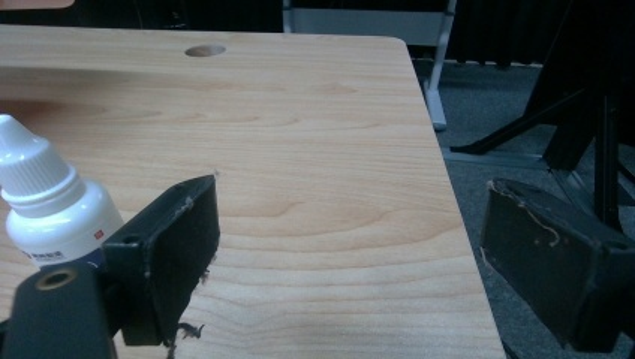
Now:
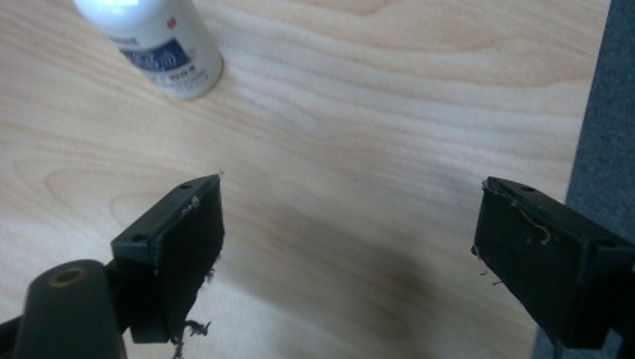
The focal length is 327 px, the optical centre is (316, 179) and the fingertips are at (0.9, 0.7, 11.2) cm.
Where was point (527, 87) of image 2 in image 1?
[420, 241]
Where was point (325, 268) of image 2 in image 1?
out of view
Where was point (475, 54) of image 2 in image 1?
[371, 226]
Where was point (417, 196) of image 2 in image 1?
out of view
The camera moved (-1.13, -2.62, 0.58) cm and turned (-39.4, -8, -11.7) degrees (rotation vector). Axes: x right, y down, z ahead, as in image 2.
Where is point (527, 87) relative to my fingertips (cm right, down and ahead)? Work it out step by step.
Match in image 1: (420, 241)
Lens distortion: small
With the camera's turn undone = (420, 241) rotated by (39.4, 8, 11.7) degrees = (496, 29)
Shift in y = 29 - 87 = -58 px
Pixels from centre = 29 - 179 = -150 px
Depth = (focal length * move down - pixels from centre * move ahead) / shift = (327 * (-2.62) - (-150) * 0.58) / (-58) = (-856.74 - (-87)) / (-58) = -769.74 / (-58) = 13.3 cm
Right of the camera = (x - centre x) * depth / focal length = (527 - 316) * 13.3 / 327 = 8.6 cm
Down from the camera = (y - centre y) * depth / focal length = (87 - 179) * 13.3 / 327 = -3.7 cm
From the fingertips = (right, down, depth) - fingertips = (8.6, -3.7, 13.3) - (0.9, 0.7, 11.2) = (7.7, -4.4, 2.1) cm
Between the fingers? no
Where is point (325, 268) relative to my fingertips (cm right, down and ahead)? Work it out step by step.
Match in image 1: out of view, so can't triangulate
Depth by eye: about 12.4 cm
Right of the camera = (x - centre x) * depth / focal length = (325 - 316) * 12.4 / 327 = 0.3 cm
Down from the camera = (y - centre y) * depth / focal length = (268 - 179) * 12.4 / 327 = 3.4 cm
From the fingertips = (right, down, depth) - fingertips = (0.3, 3.4, 12.4) - (0.9, 0.7, 11.2) = (-0.6, 2.7, 1.2) cm
Between the fingers? no
